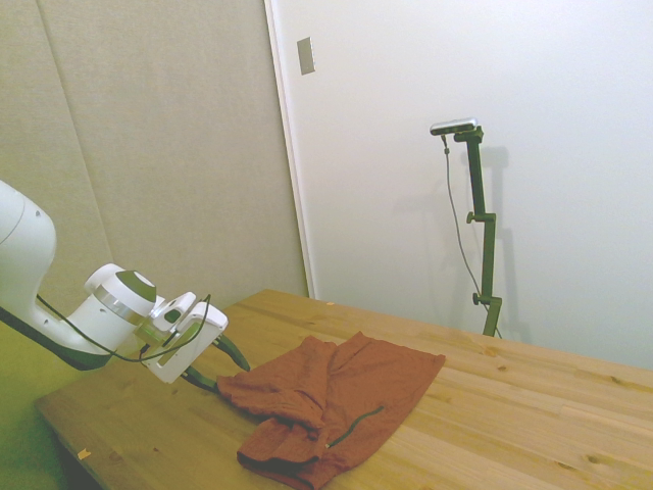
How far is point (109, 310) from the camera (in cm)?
66.9
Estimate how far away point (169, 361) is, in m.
0.824
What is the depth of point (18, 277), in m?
0.516
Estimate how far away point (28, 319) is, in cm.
56.6
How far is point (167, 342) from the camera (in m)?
0.792
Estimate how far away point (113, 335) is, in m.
0.676
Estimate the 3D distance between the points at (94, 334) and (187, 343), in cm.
18.6
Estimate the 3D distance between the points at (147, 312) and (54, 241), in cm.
22.1
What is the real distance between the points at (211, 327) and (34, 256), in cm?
34.5
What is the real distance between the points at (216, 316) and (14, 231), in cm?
38.2
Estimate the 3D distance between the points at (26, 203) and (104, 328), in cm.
25.2
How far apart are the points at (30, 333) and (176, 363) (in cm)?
29.6
